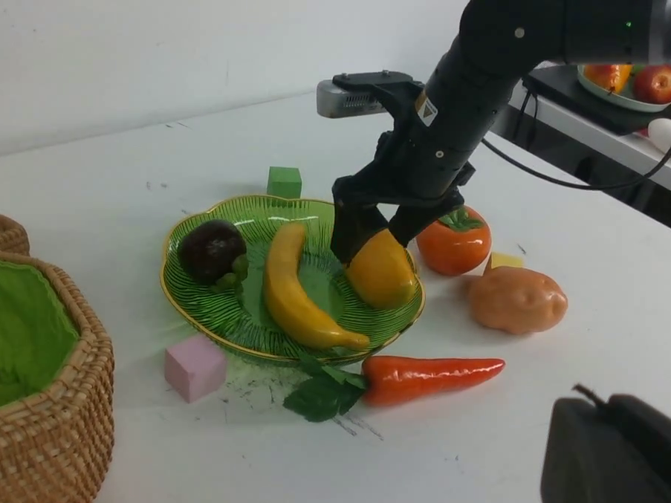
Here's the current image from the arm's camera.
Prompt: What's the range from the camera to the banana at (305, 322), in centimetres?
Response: 56.8 centimetres

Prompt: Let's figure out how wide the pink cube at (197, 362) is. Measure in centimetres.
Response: 5.0 centimetres

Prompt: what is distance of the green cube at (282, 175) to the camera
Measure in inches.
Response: 29.3 inches

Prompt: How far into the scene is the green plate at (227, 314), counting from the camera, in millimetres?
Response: 597 millimetres

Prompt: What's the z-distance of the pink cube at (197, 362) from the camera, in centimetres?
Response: 51.4 centimetres

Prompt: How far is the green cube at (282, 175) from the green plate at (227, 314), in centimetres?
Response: 21.1 centimetres

